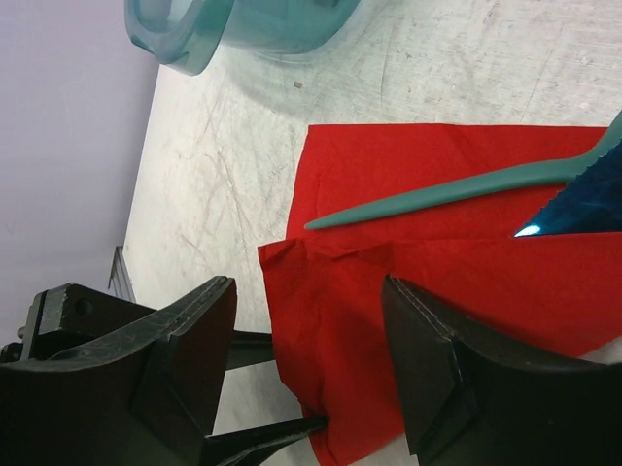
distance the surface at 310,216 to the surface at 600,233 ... 143 mm
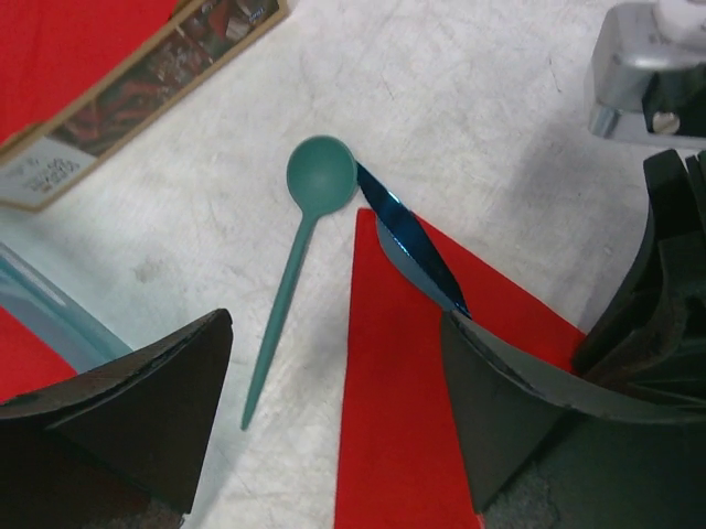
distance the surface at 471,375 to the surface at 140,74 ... 228 mm
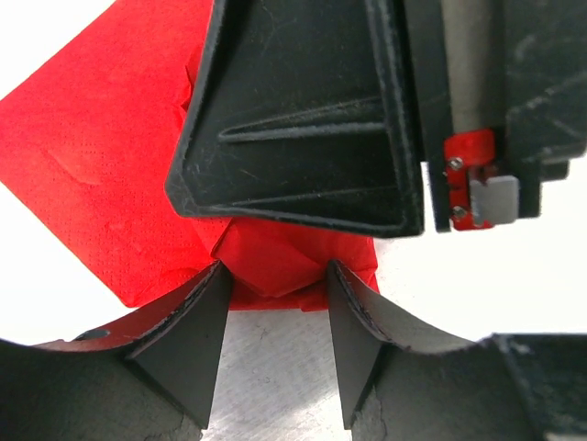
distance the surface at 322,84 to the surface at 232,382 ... 129 mm
